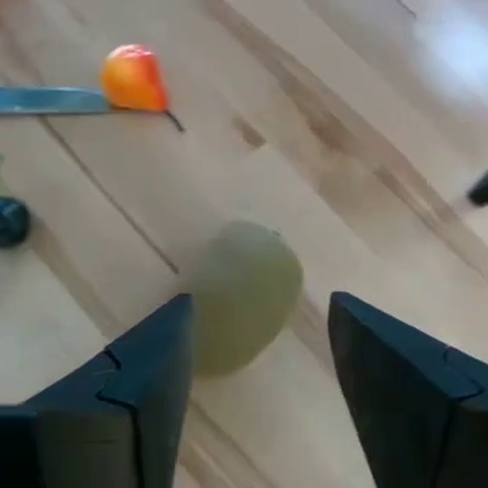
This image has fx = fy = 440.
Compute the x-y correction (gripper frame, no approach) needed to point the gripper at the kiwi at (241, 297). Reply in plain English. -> The gripper should go 0.5 cm to the left and 3.1 cm down.
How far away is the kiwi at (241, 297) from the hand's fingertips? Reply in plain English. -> Roughly 7.6 cm.
